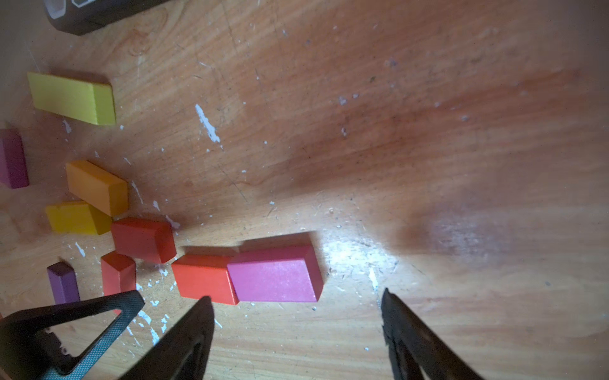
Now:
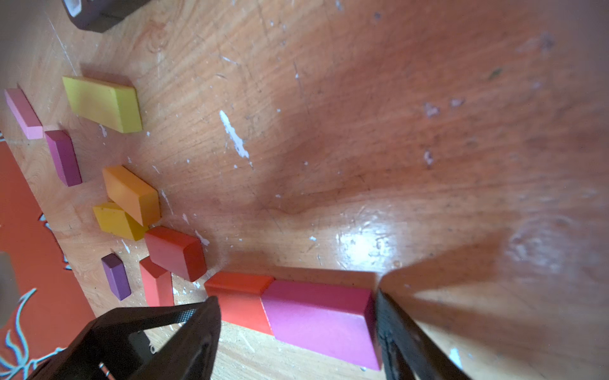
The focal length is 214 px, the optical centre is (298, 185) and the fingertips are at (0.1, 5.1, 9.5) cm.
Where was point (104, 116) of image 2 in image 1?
[75, 109]
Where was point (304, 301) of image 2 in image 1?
[263, 259]
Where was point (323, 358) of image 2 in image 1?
[283, 310]
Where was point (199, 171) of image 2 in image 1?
[173, 158]
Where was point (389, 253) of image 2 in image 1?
[325, 203]
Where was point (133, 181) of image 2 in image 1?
[101, 173]
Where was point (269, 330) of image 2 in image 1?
[234, 298]
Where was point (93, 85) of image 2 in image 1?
[65, 81]
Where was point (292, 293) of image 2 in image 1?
[253, 256]
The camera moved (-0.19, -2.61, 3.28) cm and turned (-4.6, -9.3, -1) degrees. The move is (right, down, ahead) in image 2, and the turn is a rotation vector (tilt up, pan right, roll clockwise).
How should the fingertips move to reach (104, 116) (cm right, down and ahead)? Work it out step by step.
Same point in image 1: (75, 109)
Lens distortion: small
Without the rotation = (75, 109) rotated by (4.6, 9.3, 1) degrees = (134, 98)
Disparity in x = 134 - 104 = 30 px
Pixels from centre = 134 - 298 = -164 px
Depth = (focal length * move right - pixels from centre * move ahead) / disparity = (214 * (-0.19) - (-164) * 3.28) / 30 = (-40.66 - (-537.92)) / 30 = 497.26 / 30 = 16.6 cm
Right of the camera ≈ -15.1 cm
Down from the camera ≈ -5.0 cm
Offset = (right, down, depth) - fingertips = (-15.1, -5.0, 16.6) - (0.1, 5.1, 9.5) = (-15.2, -10.1, 7.1) cm
Between the fingers? no
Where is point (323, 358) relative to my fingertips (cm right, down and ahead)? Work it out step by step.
Same point in image 1: (283, 310)
Lens distortion: small
Without the rotation = (283, 310) rotated by (4.6, 9.3, 1) degrees = (316, 288)
Disparity in y = 288 - 358 = -70 px
Pixels from centre = 288 - 185 = 103 px
Depth = (focal length * move down - pixels from centre * move ahead) / disparity = (214 * (-2.61) - 103 * 3.28) / (-70) = (-558.54 - 337.84) / (-70) = -896.38 / (-70) = 12.8 cm
Right of the camera ≈ 1.5 cm
Down from the camera ≈ 9.7 cm
Offset = (right, down, depth) - fingertips = (1.5, 9.7, 12.8) - (0.1, 5.1, 9.5) = (1.4, 4.6, 3.3) cm
Between the fingers? no
